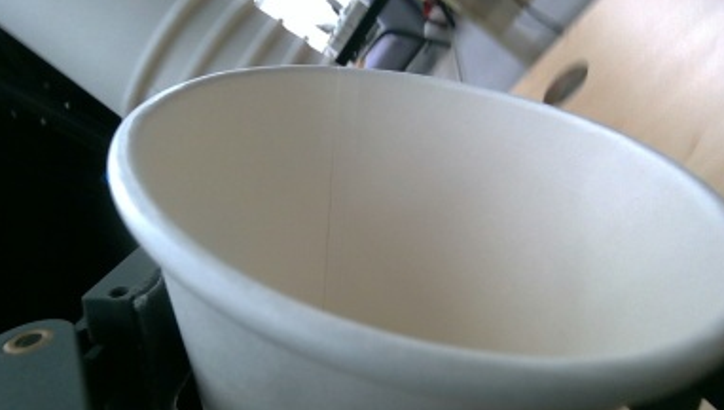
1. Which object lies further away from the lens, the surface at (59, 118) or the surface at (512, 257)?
the surface at (59, 118)
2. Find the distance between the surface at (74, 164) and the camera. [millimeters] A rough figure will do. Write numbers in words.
one thousand three hundred thirty-eight millimetres
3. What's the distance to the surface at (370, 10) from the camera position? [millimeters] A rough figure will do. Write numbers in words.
one thousand one hundred thirty-eight millimetres
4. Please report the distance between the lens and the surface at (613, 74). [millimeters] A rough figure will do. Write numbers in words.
three hundred forty-nine millimetres
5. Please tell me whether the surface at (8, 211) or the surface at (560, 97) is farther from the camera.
the surface at (8, 211)
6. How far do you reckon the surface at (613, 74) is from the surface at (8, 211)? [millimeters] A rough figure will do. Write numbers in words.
one thousand five hundred thirty-three millimetres
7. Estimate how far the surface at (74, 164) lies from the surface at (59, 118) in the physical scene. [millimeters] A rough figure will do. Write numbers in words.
one hundred sixty-seven millimetres
